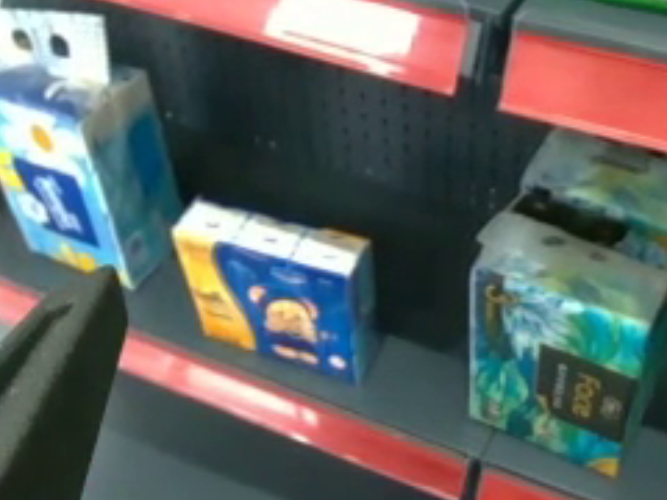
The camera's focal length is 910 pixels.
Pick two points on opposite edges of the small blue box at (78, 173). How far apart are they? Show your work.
Physical size ~ 15.1 cm
Endpoints: (7, 193), (165, 151)
Apparent size = sqrt((165 - 7)**2 + (193 - 151)**2) = 163 px
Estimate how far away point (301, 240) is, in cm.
70.8
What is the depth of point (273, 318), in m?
0.75
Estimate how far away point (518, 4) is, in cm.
46.3
